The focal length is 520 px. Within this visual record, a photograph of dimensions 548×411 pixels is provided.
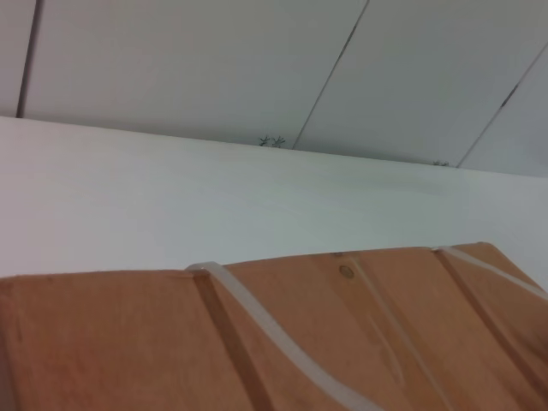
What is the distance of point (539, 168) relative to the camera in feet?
2.833

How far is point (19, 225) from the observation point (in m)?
0.351

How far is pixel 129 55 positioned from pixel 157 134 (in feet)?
0.297

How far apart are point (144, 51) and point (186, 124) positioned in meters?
0.090

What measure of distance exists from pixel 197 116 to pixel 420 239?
26.5 centimetres

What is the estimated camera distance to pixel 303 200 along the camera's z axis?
1.705 ft

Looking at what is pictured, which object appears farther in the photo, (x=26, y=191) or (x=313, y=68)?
(x=313, y=68)

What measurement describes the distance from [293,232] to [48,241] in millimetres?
206

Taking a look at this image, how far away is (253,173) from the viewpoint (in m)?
0.523

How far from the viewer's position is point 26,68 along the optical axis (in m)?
0.426

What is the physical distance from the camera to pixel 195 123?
533mm

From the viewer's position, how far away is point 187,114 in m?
0.522

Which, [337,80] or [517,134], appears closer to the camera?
[337,80]

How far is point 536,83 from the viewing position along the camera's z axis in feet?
2.380

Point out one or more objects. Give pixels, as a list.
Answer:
- raised strap (256, 317)

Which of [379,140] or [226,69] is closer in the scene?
[226,69]

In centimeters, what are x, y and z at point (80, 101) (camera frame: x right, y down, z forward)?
(-16.6, -9.4, 46.5)

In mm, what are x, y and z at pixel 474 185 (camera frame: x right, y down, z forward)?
(290, -32, 740)
